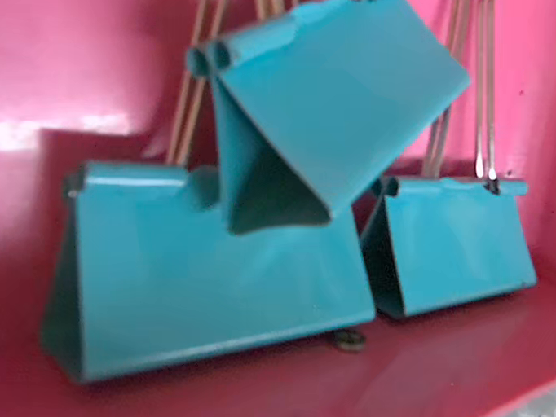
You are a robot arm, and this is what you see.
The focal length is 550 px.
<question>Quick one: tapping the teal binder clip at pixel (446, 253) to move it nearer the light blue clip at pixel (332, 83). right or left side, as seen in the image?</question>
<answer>right</answer>
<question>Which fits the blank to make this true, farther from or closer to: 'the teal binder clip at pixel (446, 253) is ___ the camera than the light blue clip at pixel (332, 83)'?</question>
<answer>farther from</answer>
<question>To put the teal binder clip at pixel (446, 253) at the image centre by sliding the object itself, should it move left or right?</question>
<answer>left</answer>
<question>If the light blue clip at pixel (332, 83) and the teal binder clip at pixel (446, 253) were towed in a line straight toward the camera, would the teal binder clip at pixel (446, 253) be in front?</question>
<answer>no</answer>
